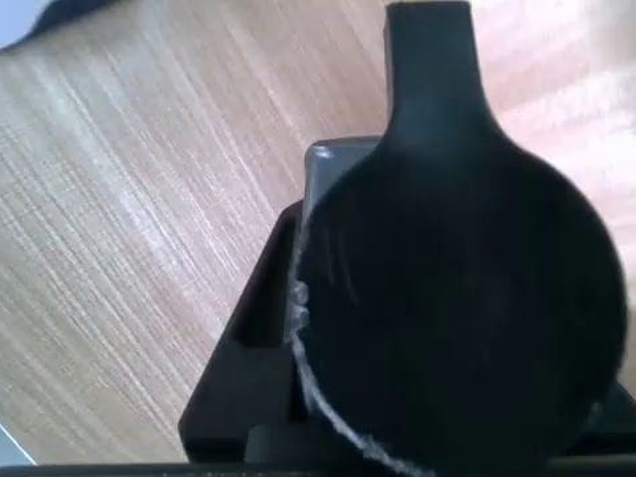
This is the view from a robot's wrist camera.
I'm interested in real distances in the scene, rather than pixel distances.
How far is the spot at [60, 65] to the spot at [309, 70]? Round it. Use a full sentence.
The direct distance between the spot at [60, 65] and the spot at [309, 70] works out to 18 centimeters.
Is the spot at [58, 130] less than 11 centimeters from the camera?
No.
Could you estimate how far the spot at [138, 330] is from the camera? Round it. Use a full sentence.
Relative to the camera, the spot at [138, 330] sits at a depth of 29 centimeters.
